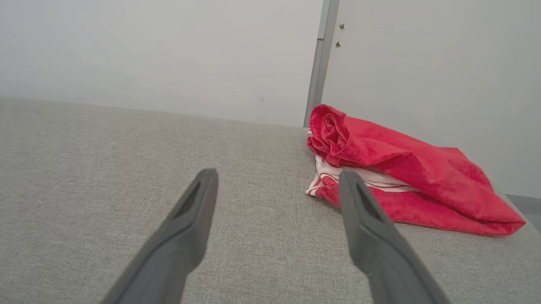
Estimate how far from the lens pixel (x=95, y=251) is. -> Estimated at 23.4 centimeters.
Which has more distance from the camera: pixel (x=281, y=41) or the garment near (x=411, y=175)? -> Pixel (x=281, y=41) is further away.
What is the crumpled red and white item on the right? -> A folded cloth or garment
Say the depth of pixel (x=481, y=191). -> That's 31.6 centimeters.
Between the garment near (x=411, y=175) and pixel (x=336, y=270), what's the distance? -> Roughly 12.9 centimeters in a straight line.
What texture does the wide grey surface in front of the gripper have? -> It has a fine, woven-looking, speckled texture.
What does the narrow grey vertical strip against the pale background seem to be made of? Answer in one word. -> Metal
